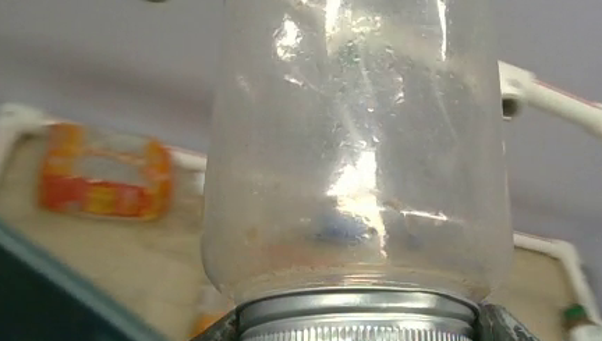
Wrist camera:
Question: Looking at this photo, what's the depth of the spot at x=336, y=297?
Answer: Close to 11.8 centimeters.

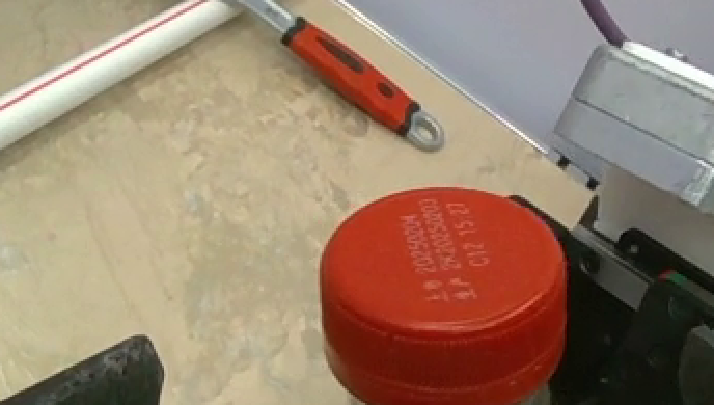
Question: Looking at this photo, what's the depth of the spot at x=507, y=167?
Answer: Close to 67.7 centimeters.

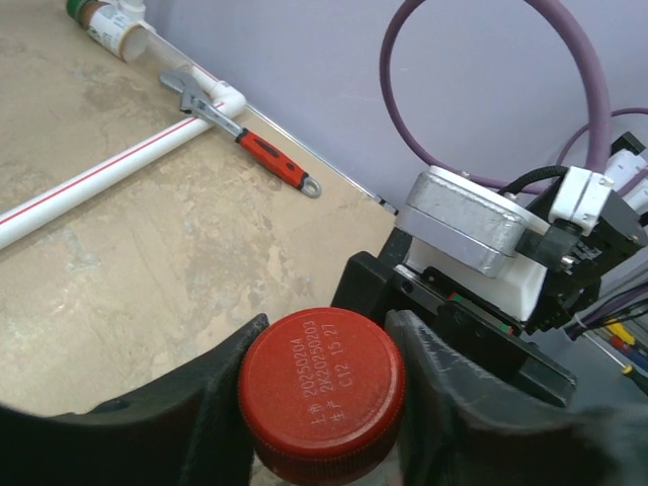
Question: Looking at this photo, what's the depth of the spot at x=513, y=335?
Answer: Close to 16.8 centimeters.

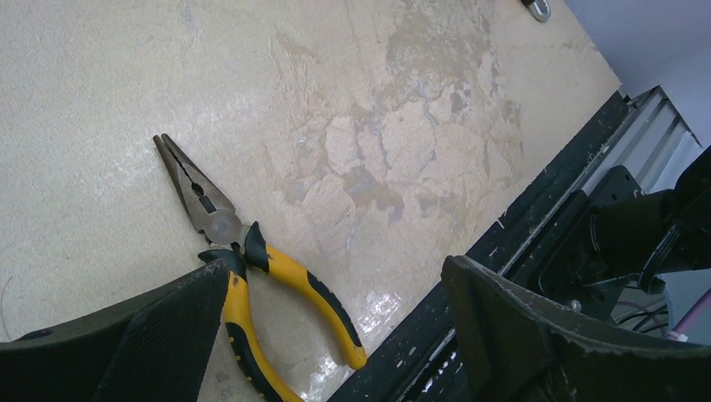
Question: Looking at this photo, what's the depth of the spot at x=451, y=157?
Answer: Close to 28.5 centimeters.

